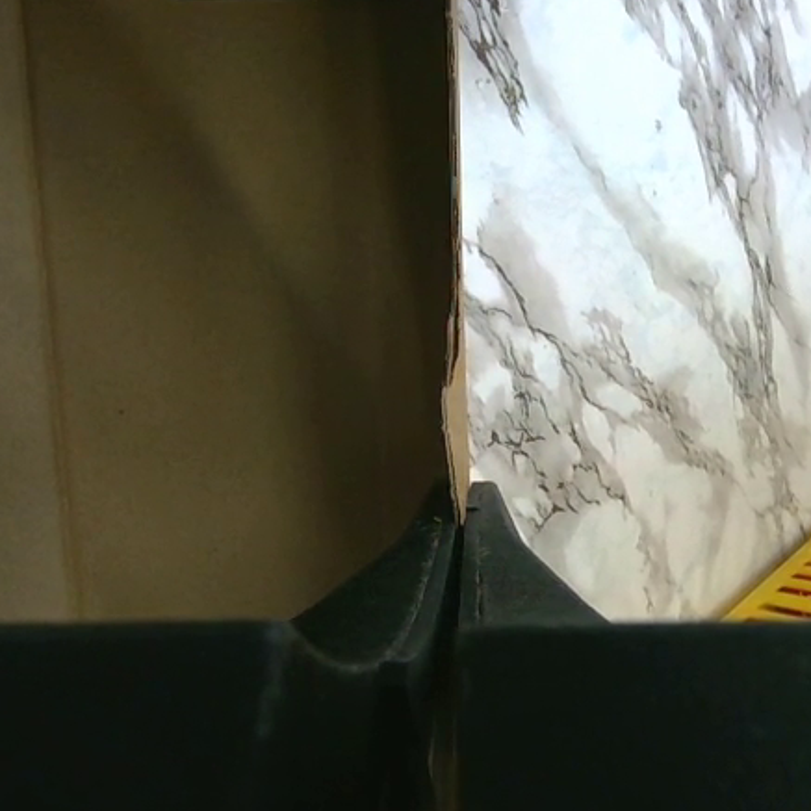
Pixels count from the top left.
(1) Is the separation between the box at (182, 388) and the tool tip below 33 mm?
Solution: no
